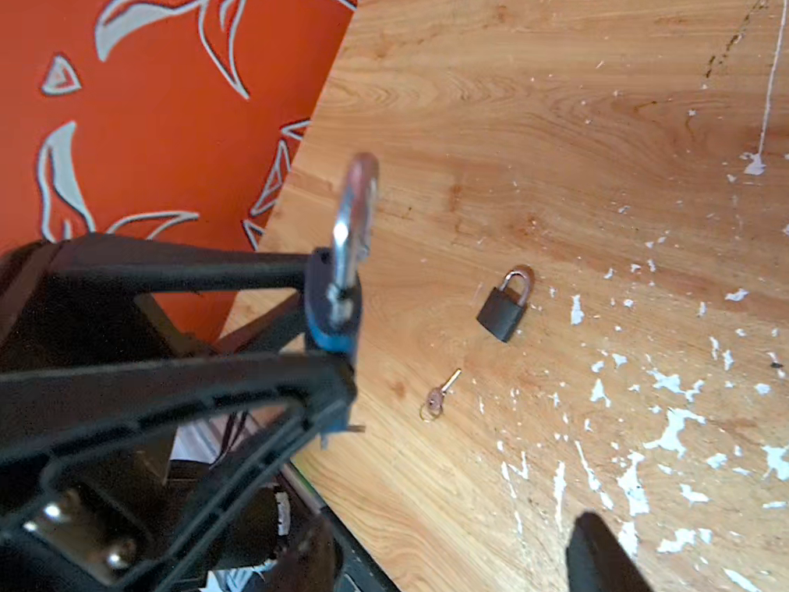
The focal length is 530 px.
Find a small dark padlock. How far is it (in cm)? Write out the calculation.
Location: (504, 305)
Endpoints: (491, 333), (525, 266)
Apparent size = sqrt((525 - 491)^2 + (333 - 266)^2) = 75 px
True size ≈ 5.4 cm
Distance = focal length * true size / apparent size = 530 * 5.4 / 75 = 38.2 cm
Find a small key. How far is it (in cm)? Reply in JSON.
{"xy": [440, 392], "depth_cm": 42.4}
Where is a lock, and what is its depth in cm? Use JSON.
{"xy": [333, 309], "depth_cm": 13.6}
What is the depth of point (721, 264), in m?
0.316
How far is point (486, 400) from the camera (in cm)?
39.5
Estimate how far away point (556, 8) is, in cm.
47.6
